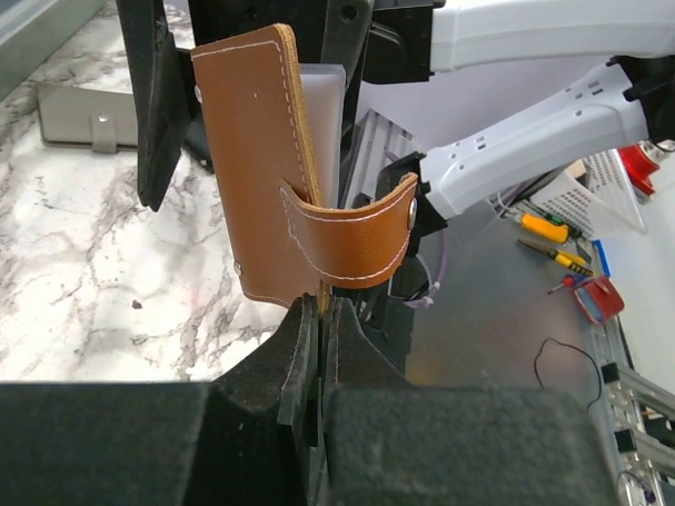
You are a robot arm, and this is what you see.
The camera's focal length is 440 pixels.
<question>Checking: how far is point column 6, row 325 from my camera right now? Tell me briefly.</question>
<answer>Approximately 338 mm.</answer>
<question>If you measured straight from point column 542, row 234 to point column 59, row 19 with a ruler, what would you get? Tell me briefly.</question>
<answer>roughly 801 mm</answer>
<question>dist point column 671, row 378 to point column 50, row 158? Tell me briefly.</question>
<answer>It's about 1042 mm.</answer>
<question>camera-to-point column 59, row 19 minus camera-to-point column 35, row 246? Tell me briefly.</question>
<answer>Looks like 84 mm.</answer>
